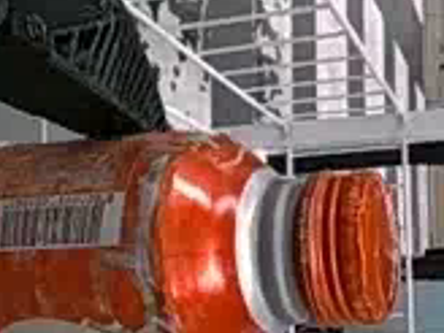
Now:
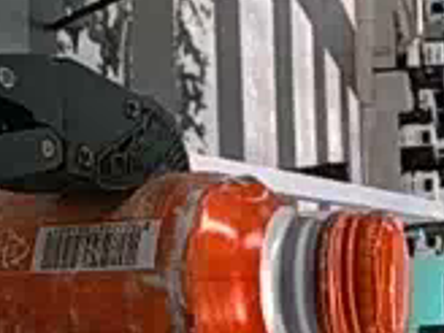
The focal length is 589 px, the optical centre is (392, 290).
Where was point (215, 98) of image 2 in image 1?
[290, 84]
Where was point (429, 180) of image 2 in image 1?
out of view
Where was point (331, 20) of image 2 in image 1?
[401, 17]
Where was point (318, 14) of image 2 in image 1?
[387, 7]
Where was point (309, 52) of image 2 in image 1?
[380, 45]
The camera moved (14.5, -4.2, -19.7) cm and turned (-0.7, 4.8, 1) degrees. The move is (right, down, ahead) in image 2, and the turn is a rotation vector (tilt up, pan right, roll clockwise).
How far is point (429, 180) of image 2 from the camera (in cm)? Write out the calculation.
Same point in image 1: out of view, so can't triangulate
Depth by eye ≈ 850.5 cm
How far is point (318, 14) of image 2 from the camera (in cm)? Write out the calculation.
Same point in image 1: (387, 7)
Lens distortion: small
Corrected for the turn = (387, 7) rotated by (0.7, -4.8, -1) degrees = (332, -3)
Disparity in y = -3 - 14 = -17 px
Pixels from centre = -3 - 290 = -293 px
Depth = (focal length * move down - pixels from centre * move ahead) / disparity = (589 * (-4.2) - (-293) * (-19.7)) / (-17) = (-2473.8 - 5772.1) / (-17) = -8245.9 / (-17) = 485.1 cm
